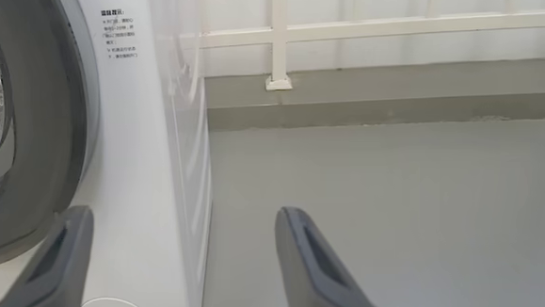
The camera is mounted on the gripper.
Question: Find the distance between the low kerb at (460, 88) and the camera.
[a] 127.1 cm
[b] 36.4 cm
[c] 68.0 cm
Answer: a

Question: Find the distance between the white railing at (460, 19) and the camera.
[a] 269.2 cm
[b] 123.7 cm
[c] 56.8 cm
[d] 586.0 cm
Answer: b

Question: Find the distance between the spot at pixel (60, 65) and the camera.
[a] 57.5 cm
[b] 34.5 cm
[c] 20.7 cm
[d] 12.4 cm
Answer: b

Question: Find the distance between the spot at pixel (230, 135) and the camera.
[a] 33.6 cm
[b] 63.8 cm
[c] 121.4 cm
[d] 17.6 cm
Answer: c

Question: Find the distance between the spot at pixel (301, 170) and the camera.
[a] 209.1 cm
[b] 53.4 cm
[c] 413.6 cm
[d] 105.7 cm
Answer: d

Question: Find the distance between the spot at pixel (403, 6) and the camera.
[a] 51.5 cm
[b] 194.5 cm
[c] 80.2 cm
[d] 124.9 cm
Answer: d

